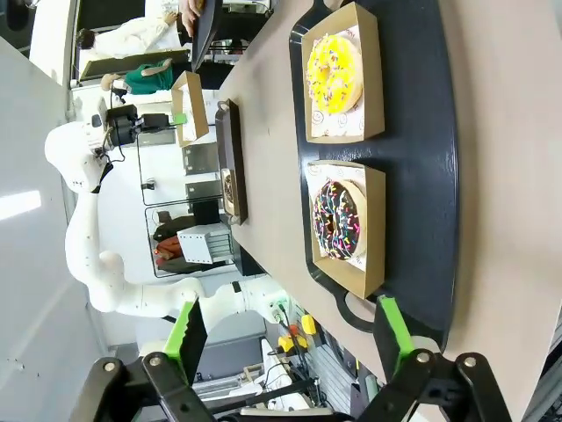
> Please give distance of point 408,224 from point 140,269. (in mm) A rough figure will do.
4385 millimetres
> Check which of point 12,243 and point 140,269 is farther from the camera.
point 140,269
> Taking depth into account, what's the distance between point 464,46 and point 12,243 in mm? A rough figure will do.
2865 millimetres
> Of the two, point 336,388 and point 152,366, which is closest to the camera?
point 152,366
